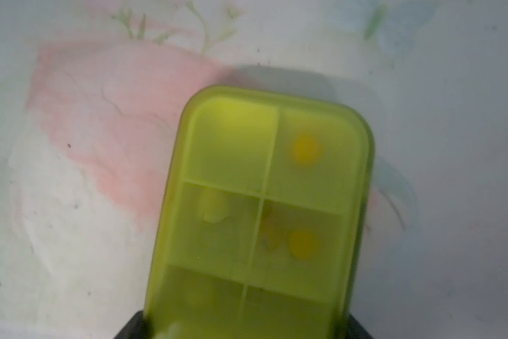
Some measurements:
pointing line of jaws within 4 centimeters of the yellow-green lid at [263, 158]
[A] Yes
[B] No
[B] No
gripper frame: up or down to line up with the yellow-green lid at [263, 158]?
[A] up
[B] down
[A] up
